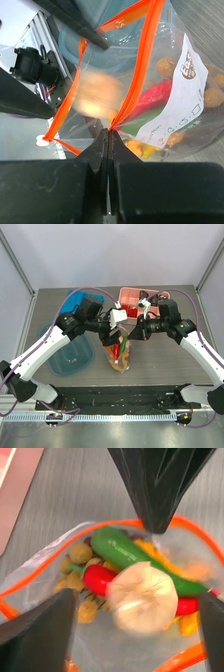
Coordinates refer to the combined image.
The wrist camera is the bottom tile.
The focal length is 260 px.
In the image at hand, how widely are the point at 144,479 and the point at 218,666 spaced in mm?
96

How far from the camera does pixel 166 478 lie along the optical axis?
142mm

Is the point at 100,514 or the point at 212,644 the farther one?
the point at 100,514

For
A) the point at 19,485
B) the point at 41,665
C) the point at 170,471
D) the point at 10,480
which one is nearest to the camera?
the point at 41,665

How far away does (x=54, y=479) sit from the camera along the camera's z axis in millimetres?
452

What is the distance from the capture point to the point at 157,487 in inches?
5.64

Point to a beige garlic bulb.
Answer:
[141, 598]

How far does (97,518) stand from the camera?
43.2 cm

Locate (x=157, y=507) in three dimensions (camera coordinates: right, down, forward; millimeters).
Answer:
(26, -30, 151)

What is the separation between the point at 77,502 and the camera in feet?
1.446

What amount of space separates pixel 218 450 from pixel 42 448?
28.8cm

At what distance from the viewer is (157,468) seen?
0.448 feet

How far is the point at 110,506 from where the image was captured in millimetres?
431

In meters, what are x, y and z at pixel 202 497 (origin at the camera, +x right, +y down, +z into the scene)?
(0.145, -0.101, 0.409)

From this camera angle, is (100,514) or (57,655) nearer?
(57,655)

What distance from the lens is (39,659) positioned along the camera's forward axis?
0.325 ft

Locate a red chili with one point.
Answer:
(96, 579)

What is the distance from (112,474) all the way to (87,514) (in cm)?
7.9

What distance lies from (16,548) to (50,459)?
160 millimetres

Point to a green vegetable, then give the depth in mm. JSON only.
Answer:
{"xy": [117, 549], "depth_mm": 209}
